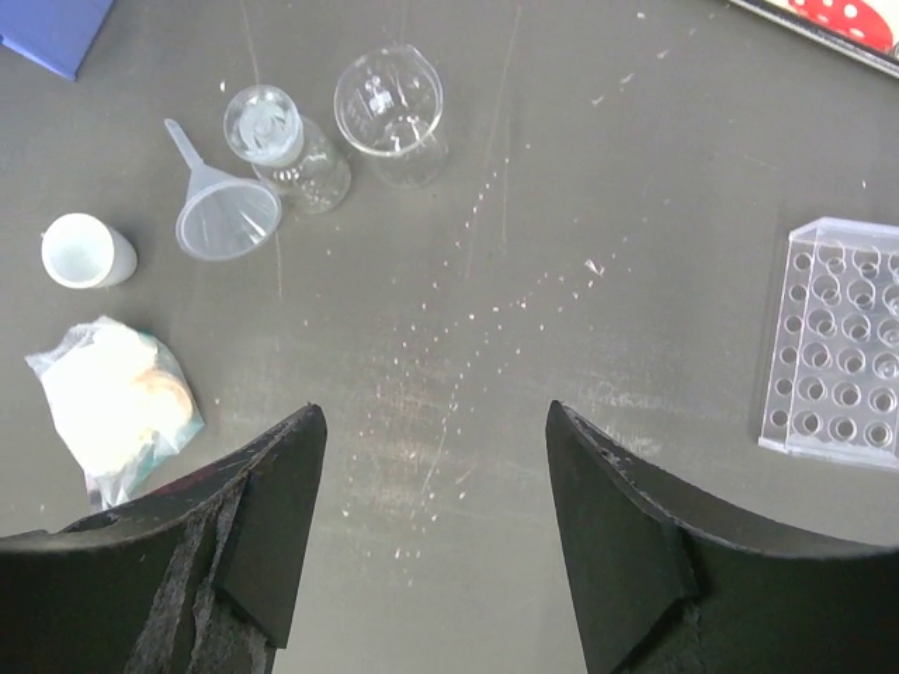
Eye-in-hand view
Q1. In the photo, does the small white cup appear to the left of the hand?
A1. yes

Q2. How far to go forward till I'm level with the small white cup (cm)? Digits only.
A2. 17.8

